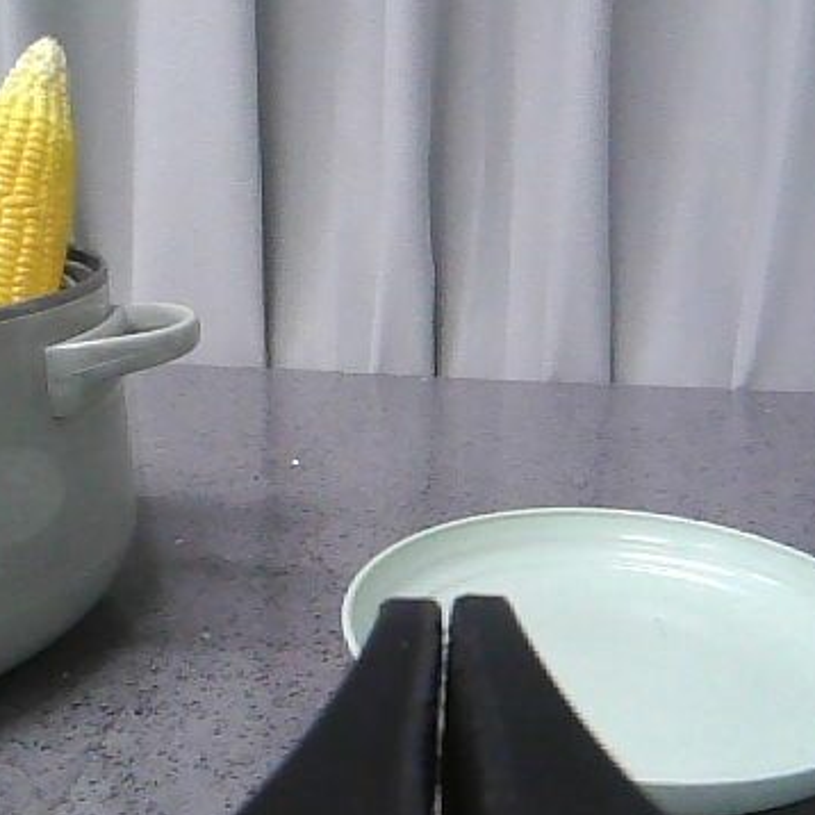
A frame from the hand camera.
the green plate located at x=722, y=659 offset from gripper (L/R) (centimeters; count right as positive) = 10.1
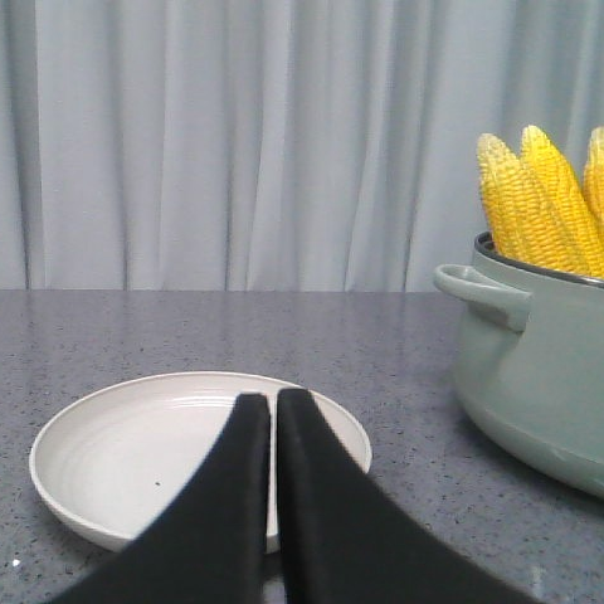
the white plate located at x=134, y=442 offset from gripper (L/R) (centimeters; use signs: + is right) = -8.6
